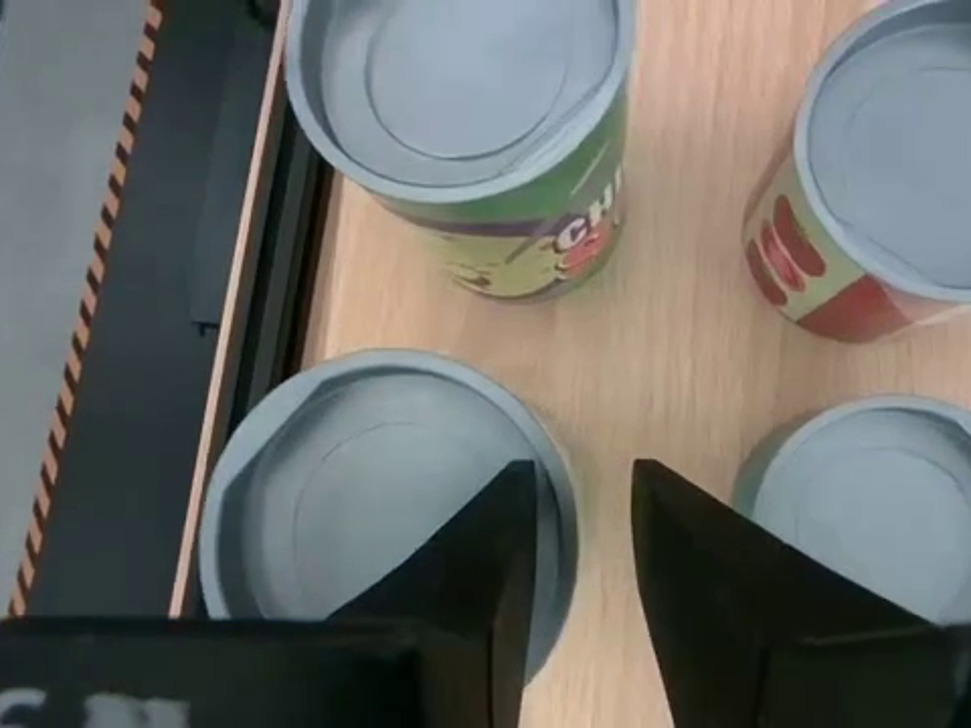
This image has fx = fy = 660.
Swinging the camera right or left: which one points it more away from the red can at (x=919, y=183)? Left.
Would pushing the green can at (x=464, y=132) toward the red can at (x=919, y=183) send it rightward in this image? Yes.
